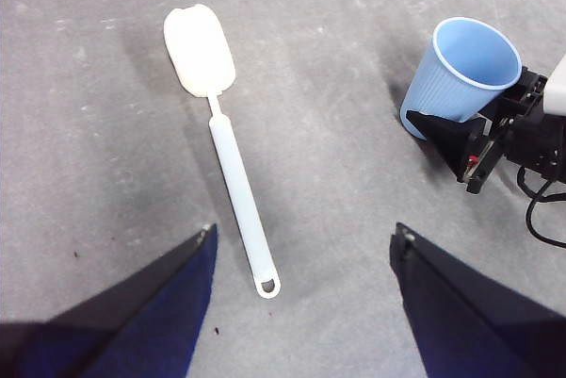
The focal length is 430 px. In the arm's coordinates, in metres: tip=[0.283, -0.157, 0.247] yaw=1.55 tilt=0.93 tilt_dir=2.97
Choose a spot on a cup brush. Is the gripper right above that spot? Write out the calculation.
Cup brush: at (228, 155)
Going straight down, the gripper lands at: (245, 346)
Error right in the picture ≈ -0.029 m
Error up in the picture ≈ 0.150 m
Picture right, in the arm's axes = (cos(yaw), sin(yaw)) = (cos(1.55), sin(1.55)) = (0.021, 1.000)
Picture up, in the arm's axes = (-sin(yaw), cos(yaw)) = (-1.000, 0.021)
Move = error right × picture right + error up × picture up = -0.029 × (0.021, 1.000) + 0.150 × (-1.000, 0.021) = (-0.151, -0.026) m
Goal = tip + move = (0.283, -0.157) + (-0.151, -0.026) = (0.132, -0.183) m
Distance to move = √((-0.151)² + (-0.026)²) = 0.153 m
Lined up (within 0.02 m)? 0.153 ≥ 0.02, so no
